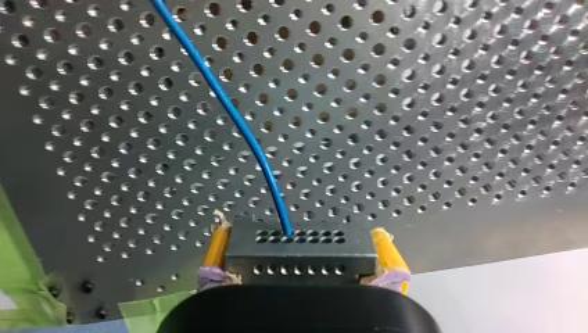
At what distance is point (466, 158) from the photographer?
296 mm

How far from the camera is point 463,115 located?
11.06 inches

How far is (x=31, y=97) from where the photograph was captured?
0.260 meters

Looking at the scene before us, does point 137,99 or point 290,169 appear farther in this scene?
point 290,169

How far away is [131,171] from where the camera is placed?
0.290 m

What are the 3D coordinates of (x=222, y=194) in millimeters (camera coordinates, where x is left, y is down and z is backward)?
(53, 12, -300)

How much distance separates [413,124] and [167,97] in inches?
6.41

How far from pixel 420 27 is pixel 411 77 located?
0.100 ft

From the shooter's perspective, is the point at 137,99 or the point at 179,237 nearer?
the point at 137,99

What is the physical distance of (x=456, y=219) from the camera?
0.319m

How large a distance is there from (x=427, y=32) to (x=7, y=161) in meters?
0.284

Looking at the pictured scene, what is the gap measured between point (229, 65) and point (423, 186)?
0.531 ft

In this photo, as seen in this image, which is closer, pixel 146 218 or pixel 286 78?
pixel 286 78

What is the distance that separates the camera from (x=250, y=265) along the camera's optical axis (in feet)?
0.347

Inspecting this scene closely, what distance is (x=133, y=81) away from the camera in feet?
0.853

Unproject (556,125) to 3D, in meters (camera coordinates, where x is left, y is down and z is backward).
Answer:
(-0.179, -0.036, -0.288)

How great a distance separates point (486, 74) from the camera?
0.270 meters
